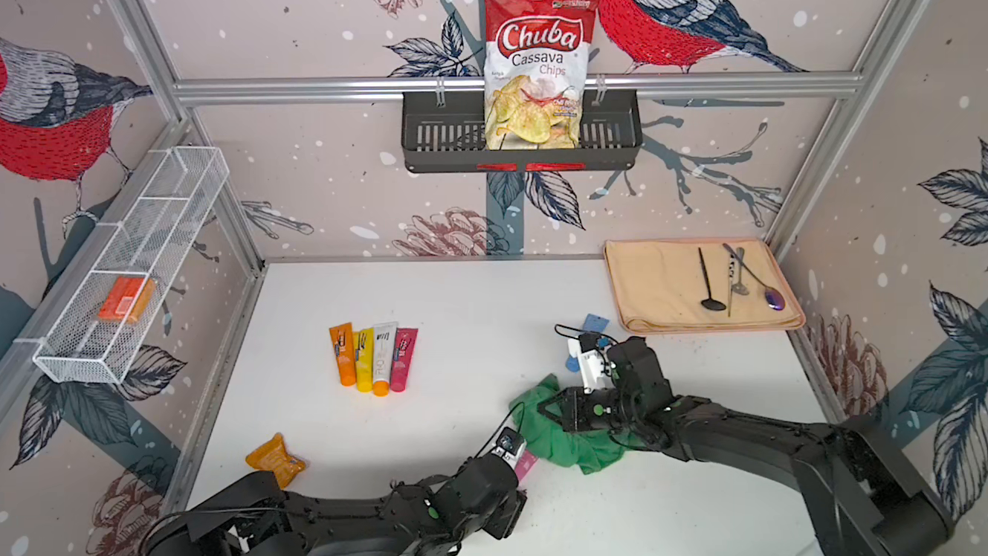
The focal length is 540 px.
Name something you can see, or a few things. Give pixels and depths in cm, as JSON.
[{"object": "white wire shelf basket", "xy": [172, 191], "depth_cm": 91.2}, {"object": "purple spoon", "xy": [775, 300], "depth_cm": 113.9}, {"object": "orange toothpaste tube", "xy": [343, 336], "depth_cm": 108.7}, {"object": "black ladle", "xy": [709, 303], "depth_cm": 115.1}, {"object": "beige cloth mat", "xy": [662, 285], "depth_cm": 117.8}]
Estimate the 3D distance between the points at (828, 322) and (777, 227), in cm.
24.2
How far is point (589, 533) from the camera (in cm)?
84.9
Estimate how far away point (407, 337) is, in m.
1.082
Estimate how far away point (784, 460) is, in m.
0.518
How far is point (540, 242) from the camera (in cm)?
125.9
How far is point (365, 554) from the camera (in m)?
0.552
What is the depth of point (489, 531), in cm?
77.4
